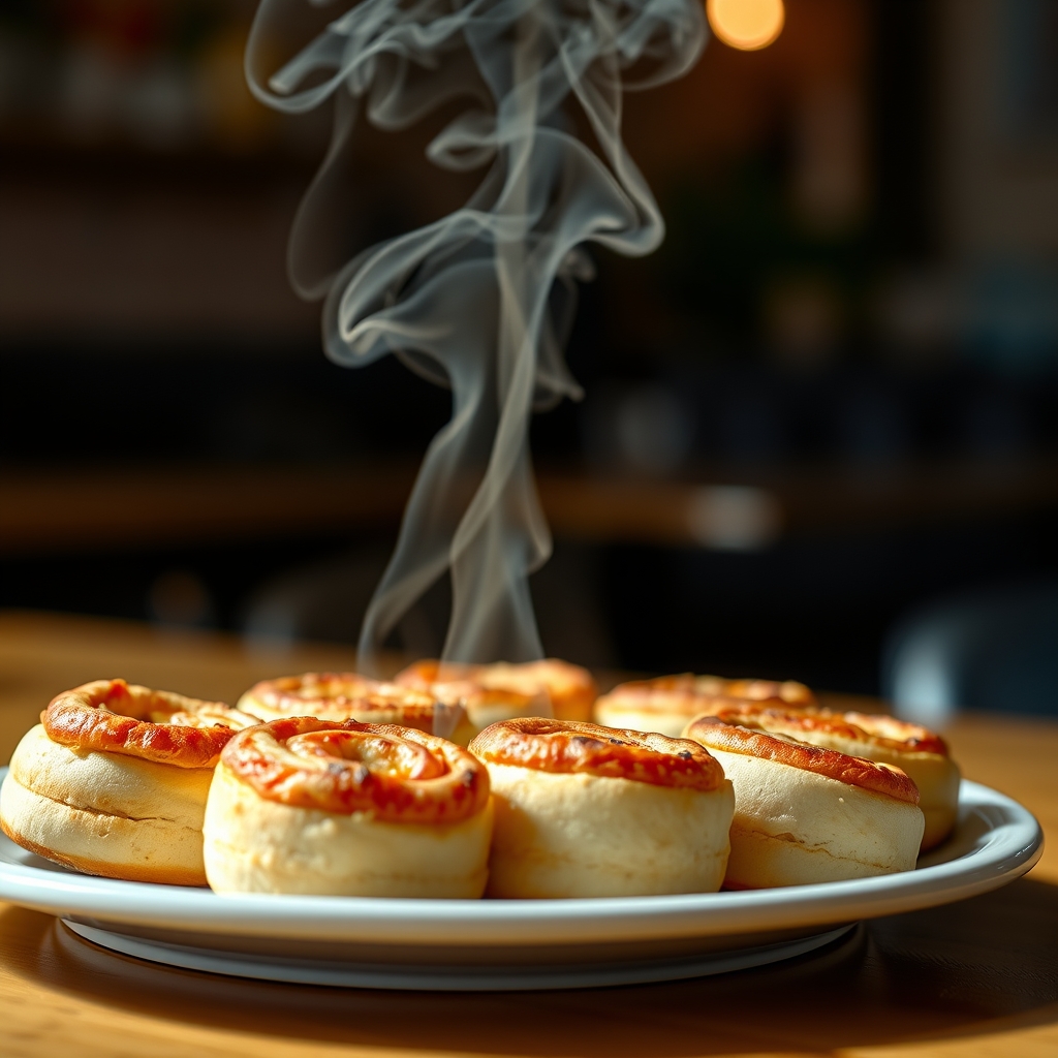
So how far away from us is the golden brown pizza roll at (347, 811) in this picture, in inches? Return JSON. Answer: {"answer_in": 21.3}
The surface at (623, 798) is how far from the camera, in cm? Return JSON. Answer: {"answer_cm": 56.2}
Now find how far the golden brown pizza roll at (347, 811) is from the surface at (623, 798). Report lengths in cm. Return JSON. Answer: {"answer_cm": 6.7}
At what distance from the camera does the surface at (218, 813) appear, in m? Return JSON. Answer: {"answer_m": 0.558}
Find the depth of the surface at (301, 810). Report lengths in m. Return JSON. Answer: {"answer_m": 0.542}
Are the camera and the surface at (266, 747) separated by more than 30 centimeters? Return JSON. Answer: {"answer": true}
